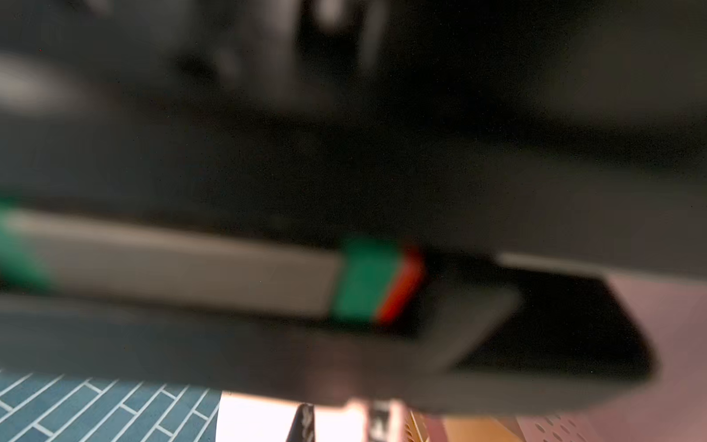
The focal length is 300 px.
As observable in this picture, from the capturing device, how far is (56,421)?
0.465 m

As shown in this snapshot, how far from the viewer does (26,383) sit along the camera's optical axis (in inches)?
19.33

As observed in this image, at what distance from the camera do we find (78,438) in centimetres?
46.4

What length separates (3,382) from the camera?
0.472 meters

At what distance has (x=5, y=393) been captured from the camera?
46.0cm

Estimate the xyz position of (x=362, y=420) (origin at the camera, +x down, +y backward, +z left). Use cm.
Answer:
(4.5, -7.0, -0.2)

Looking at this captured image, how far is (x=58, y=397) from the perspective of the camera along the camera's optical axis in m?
0.498

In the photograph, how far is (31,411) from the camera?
1.506 feet

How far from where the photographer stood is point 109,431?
0.495m

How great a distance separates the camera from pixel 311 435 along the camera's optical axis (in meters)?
0.078
